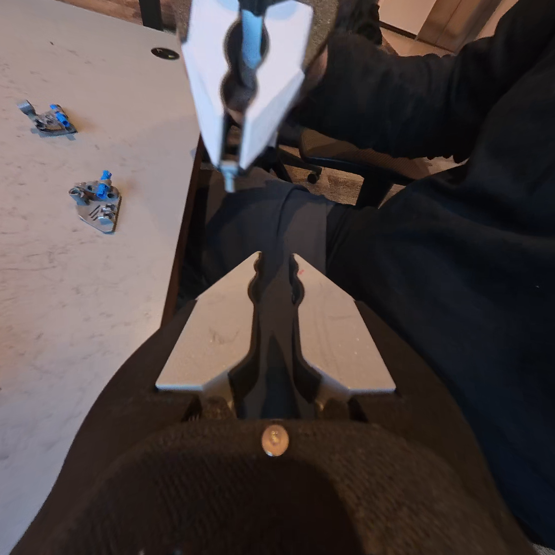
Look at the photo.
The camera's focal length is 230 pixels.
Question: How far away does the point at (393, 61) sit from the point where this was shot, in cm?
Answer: 25.0 cm

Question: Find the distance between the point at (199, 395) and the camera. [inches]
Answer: 2.5 in

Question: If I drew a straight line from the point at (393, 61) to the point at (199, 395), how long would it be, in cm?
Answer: 35.5 cm

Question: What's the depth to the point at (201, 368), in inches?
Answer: 2.7 in

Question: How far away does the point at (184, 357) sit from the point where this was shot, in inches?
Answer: 2.8 in

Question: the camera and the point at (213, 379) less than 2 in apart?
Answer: no

